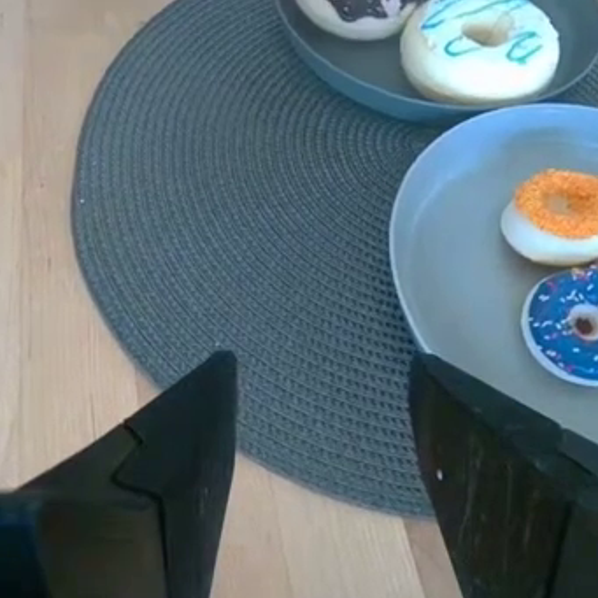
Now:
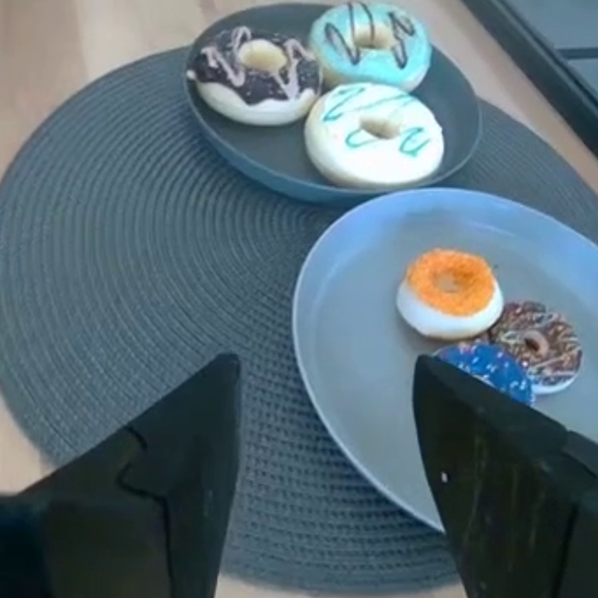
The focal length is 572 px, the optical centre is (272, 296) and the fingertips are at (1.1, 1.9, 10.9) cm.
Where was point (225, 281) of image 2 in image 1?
[316, 201]
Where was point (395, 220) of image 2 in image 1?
[502, 139]
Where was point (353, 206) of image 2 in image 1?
[454, 123]
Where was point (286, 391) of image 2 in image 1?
[380, 314]
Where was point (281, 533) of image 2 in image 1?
[372, 455]
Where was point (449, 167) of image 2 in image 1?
[565, 80]
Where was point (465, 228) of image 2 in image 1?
[582, 148]
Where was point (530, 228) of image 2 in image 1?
out of view
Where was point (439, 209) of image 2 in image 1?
[552, 128]
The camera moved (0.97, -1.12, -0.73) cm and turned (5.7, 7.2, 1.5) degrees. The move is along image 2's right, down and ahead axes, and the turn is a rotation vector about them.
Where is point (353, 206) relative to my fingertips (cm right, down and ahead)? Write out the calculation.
Match in image 1: (454, 123)
Lens distortion: small
Without the rotation = (454, 123) rotated by (-5.7, -7.2, -1.5) degrees = (370, 184)
Disparity in y = 184 - 206 = -22 px
Pixels from centre = 184 - 296 = -112 px
Depth = (focal length · move down - pixels from centre · move ahead) / disparity = (572 · (-1.12) - (-112) · (-0.73)) / (-22) = (-640.64 - 81.76) / (-22) = -722.4 / (-22) = 32.8 cm
Right of the camera = (x - centre x) · depth / focal length = (353 - 272) · 32.8 / 572 = 4.6 cm
Down from the camera = (y - centre y) · depth / focal length = (206 - 296) · 32.8 / 572 = -5.2 cm
From the fingertips = (right, down, depth) - fingertips = (4.6, -5.2, 32.8) - (1.1, 1.9, 10.9) = (3.5, -7.1, 21.9) cm
Between the fingers? no
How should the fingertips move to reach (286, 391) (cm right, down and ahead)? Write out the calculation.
Match in image 1: (380, 314)
Lens distortion: small
Without the rotation = (380, 314) rotated by (-5.7, -7.2, -1.5) degrees = (309, 369)
Disparity in x = 309 - 286 = 23 px
Pixels from centre = 309 - 272 = 37 px
Depth = (focal length · move right - pixels from centre · move ahead) / disparity = (572 · 0.97 - 37 · (-0.73)) / 23 = (554.84 - (-27.01)) / 23 = 581.85 / 23 = 25.3 cm
Right of the camera = (x - centre x) · depth / focal length = (286 - 272) · 25.3 / 572 = 0.6 cm
Down from the camera = (y - centre y) · depth / focal length = (391 - 296) · 25.3 / 572 = 4.2 cm
From the fingertips = (right, down, depth) - fingertips = (0.6, 4.2, 25.3) - (1.1, 1.9, 10.9) = (-0.5, 2.3, 14.4) cm
Between the fingers? no
